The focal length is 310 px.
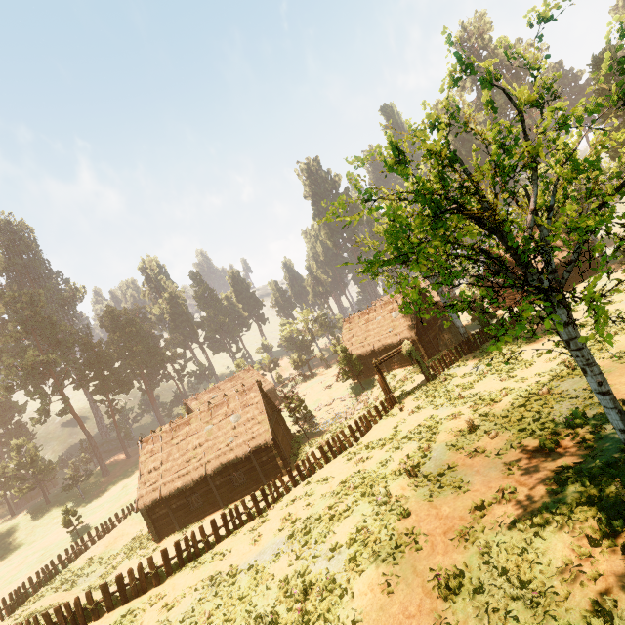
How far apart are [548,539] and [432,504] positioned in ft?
13.6

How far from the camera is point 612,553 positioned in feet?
20.9

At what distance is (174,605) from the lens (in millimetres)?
13055

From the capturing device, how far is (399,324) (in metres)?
36.0

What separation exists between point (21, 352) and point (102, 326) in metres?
15.0

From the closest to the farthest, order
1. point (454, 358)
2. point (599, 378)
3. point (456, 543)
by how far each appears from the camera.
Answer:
point (599, 378)
point (456, 543)
point (454, 358)

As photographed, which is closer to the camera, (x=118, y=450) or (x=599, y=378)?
(x=599, y=378)

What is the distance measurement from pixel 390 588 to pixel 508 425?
8.19 meters

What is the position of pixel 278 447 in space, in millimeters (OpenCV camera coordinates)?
(-2872, 11530, 26641)

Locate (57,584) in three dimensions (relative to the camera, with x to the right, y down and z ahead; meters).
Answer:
(-20.21, 21.53, 24.73)

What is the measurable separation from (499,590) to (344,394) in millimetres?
34185

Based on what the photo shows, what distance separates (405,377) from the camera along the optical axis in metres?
28.4

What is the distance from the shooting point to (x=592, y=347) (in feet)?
55.4

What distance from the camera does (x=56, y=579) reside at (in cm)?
2522

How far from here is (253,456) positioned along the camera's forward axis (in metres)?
26.4

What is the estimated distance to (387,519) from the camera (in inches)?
462

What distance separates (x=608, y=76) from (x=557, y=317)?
183 ft

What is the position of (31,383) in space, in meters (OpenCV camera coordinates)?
(-49.36, 12.45, 54.94)

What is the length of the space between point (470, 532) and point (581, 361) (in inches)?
230

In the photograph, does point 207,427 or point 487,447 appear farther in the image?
point 207,427

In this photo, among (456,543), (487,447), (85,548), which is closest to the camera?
(456,543)

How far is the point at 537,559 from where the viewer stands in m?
7.22

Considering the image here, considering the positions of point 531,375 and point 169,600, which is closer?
point 169,600
